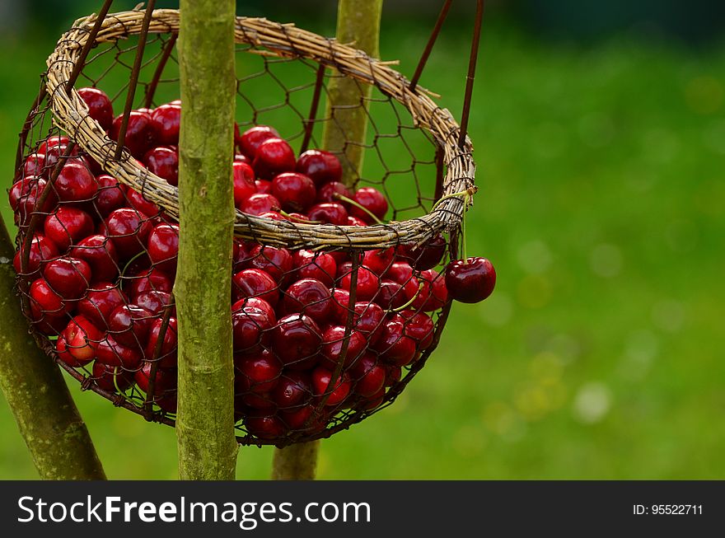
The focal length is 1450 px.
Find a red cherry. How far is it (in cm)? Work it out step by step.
Location: (297, 341)
Edge pixels: (291, 314), (302, 369)
Size in the image = √((302 − 291)² + (369 − 314)²) = 56 px
Real size ≈ 2.4 cm
Depth = focal length × real size ÷ size in the image = 1450 × 2.4 ÷ 56 = 62.1 cm
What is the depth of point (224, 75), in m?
0.560
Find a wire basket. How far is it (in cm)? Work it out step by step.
Location: (278, 245)
Edge pixels: (17, 170), (442, 282)
Size in the image = √((442 − 17)² + (282 − 170)²) = 440 px
Real size ≈ 19.8 cm
Depth = focal length × real size ÷ size in the image = 1450 × 19.8 ÷ 440 = 65.2 cm
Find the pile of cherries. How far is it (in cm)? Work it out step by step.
Location: (269, 286)
Edge pixels: (16, 220), (434, 329)
Size in the image = √((434 − 16)² + (329 − 220)²) = 432 px
Real size ≈ 19.3 cm
Depth = focal length × real size ÷ size in the image = 1450 × 19.3 ÷ 432 = 64.8 cm
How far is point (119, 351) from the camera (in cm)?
63.3
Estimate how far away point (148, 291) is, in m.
0.632
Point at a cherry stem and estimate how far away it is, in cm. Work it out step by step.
Location: (357, 206)
Edge pixels: (334, 193), (382, 222)
Size in the image = √((382 − 334)² + (222 − 193)²) = 56 px
Real size ≈ 2.9 cm
Depth = focal length × real size ÷ size in the image = 1450 × 2.9 ÷ 56 = 75.1 cm
